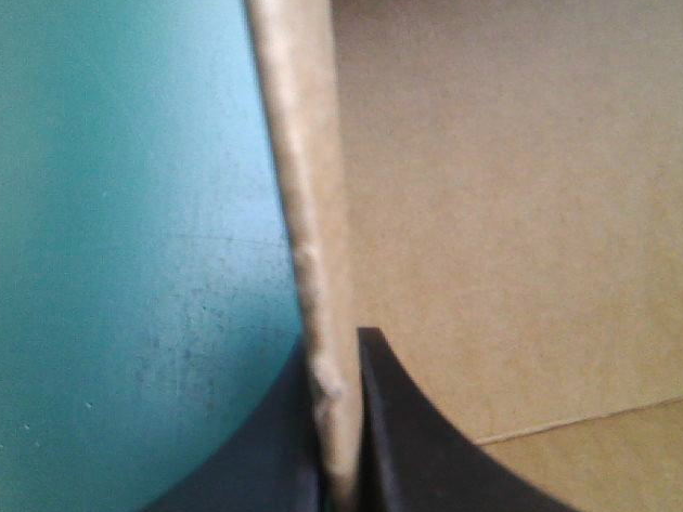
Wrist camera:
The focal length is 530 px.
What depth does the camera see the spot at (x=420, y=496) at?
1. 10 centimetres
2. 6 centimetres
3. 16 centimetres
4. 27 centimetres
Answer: 2
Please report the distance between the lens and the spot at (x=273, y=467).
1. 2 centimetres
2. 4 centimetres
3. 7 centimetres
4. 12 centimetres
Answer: 3
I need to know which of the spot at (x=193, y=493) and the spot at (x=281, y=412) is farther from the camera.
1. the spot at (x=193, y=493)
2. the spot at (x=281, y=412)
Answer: 2
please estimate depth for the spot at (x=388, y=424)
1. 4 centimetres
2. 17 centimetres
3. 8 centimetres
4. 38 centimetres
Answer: 3
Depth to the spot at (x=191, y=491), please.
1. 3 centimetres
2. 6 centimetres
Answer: 2
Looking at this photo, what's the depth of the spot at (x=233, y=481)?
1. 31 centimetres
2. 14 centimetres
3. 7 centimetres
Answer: 3
